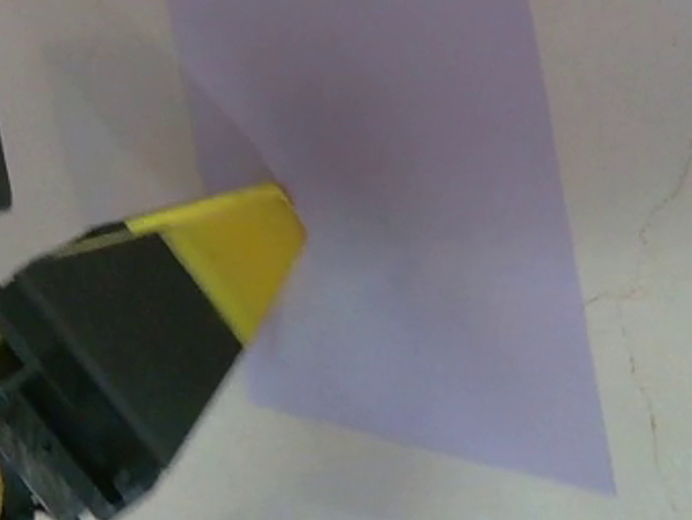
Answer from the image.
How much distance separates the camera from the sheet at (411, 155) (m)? 0.259 meters.
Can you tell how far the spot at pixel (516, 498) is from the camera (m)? 0.262 meters.
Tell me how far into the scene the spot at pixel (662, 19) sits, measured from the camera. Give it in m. 0.181 meters.
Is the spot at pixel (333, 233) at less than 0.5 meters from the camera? Yes.
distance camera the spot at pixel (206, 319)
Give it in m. 0.199 meters.
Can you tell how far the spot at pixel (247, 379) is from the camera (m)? 0.380 meters.
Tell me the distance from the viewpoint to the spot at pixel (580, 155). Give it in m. 0.209 meters.
